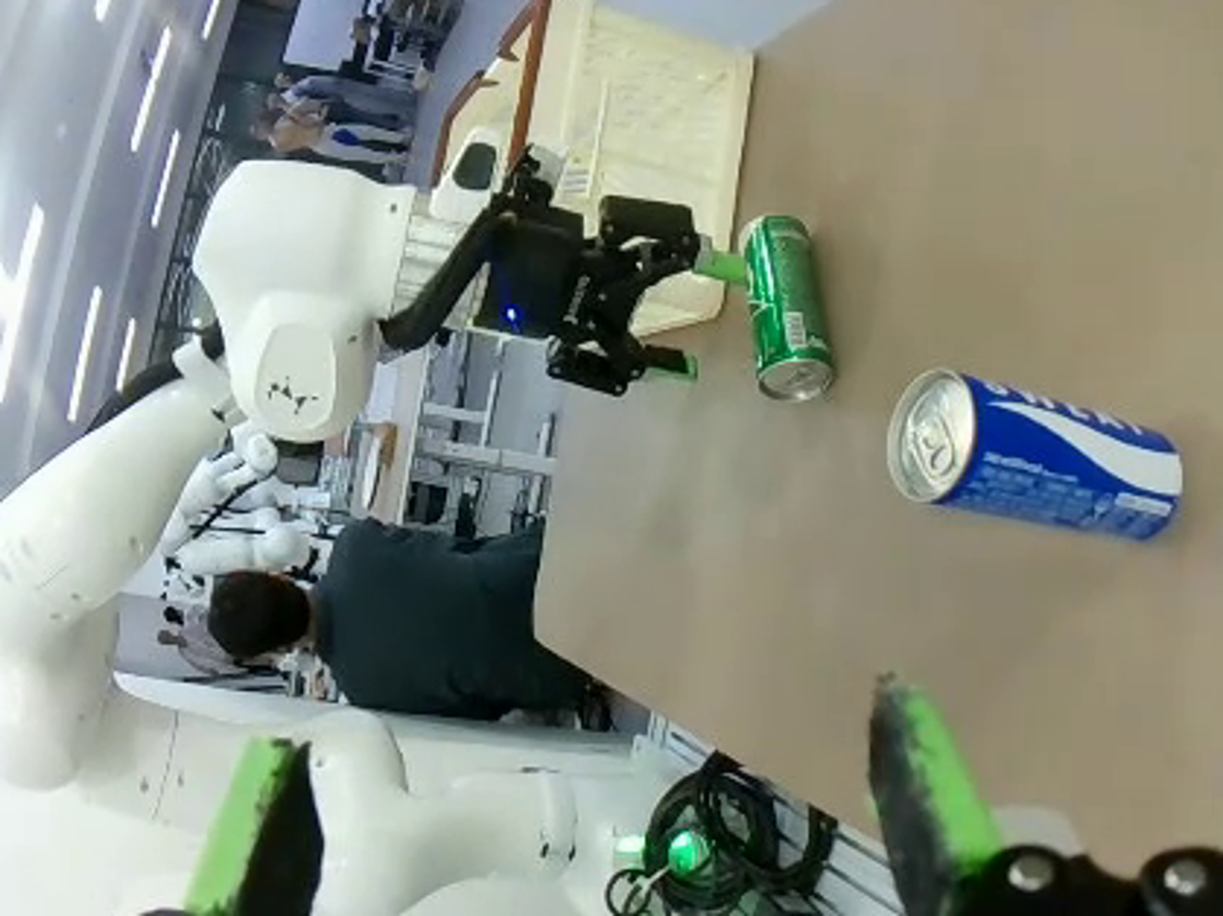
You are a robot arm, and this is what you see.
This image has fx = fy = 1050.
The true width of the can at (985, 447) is 4.9 cm.
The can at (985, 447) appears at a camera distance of 37.8 cm.
